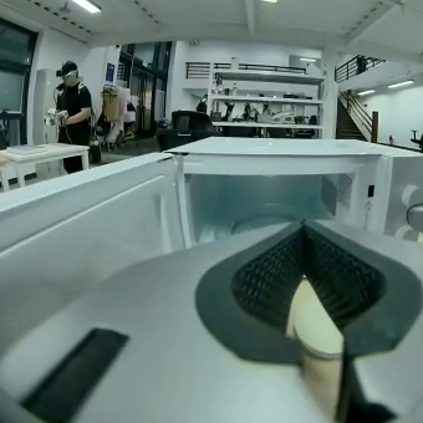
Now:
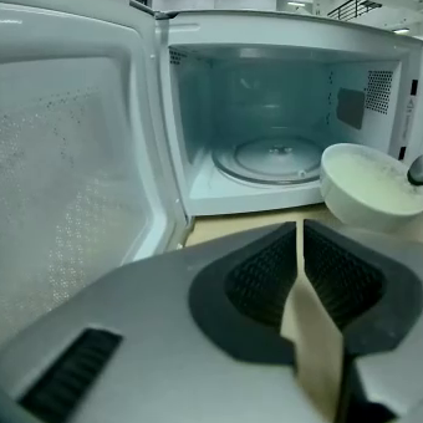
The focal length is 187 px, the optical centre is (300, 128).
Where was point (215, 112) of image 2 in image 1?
[220, 191]
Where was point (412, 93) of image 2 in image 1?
[369, 196]
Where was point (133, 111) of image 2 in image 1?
[163, 220]
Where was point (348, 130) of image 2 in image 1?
[326, 211]
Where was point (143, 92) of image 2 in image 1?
[169, 207]
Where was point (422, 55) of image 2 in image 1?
[377, 165]
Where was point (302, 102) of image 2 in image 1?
[294, 183]
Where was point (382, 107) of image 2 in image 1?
[347, 205]
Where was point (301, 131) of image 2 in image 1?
[292, 209]
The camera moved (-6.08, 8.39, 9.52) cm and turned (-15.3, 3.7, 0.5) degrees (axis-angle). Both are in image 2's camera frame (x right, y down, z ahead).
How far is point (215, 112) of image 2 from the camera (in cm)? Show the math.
Match in image 1: (220, 191)
Lens distortion: too large to triangulate
Estimated depth: about 42.1 cm
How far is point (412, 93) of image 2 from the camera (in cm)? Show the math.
Match in image 1: (369, 196)
Lens distortion: too large to triangulate
Estimated depth: about 25.0 cm
